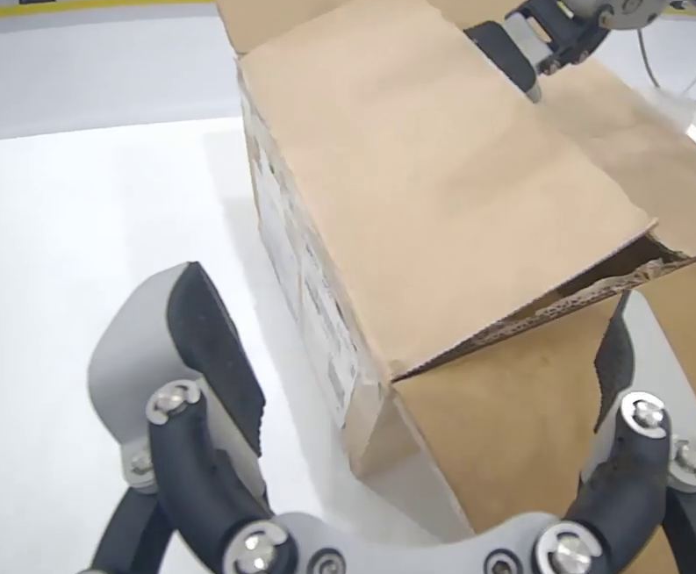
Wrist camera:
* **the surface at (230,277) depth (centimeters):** 36.9
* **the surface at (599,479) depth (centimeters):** 7.3
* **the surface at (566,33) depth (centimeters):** 18.5
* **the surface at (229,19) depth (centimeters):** 28.5
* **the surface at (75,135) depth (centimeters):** 45.4
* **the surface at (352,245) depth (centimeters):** 19.0
